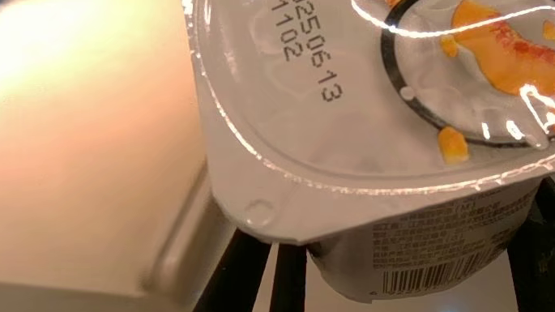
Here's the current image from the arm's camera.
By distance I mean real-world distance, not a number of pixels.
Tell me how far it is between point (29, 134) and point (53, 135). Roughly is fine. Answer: 29 millimeters
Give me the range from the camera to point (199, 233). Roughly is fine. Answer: 424 millimeters
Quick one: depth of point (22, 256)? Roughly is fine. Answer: 469 millimeters
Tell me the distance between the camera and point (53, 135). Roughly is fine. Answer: 589 millimeters
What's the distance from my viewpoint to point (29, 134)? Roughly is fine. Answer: 599 millimeters
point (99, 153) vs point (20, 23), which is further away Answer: point (20, 23)
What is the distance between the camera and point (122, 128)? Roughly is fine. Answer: 576 millimeters
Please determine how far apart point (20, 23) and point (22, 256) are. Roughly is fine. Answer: 452 millimeters
